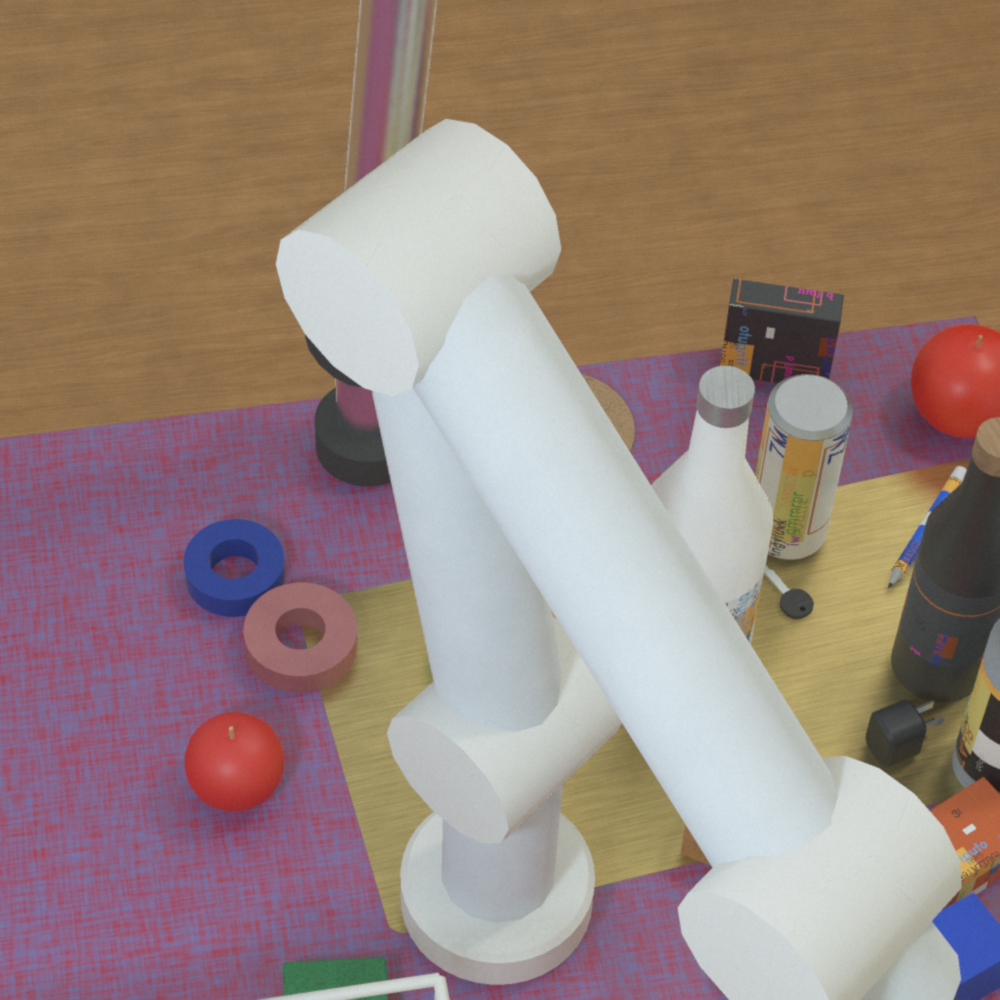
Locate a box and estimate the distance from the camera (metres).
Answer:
[780, 330], 1.767 metres

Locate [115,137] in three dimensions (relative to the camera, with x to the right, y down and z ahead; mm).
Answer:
(-479, -452, 3255)

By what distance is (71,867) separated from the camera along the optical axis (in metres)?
1.565

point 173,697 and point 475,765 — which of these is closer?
point 475,765

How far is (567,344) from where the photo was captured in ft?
10.075

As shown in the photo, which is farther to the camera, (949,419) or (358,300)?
(949,419)

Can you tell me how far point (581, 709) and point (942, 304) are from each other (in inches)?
72.66

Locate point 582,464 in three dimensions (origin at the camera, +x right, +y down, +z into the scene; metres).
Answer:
(0.036, -0.016, 1.141)

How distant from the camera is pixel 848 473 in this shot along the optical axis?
176.4 centimetres

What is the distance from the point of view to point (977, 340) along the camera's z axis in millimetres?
1745

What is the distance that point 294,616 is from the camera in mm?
1667

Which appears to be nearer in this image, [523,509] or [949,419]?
[523,509]

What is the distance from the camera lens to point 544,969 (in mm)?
1522

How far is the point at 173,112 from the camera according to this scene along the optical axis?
328.5cm

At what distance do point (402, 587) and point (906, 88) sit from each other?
184.9cm

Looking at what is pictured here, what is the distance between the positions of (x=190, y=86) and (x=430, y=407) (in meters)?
2.234

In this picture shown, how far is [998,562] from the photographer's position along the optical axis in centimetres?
154.1

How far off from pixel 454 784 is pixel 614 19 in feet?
7.167
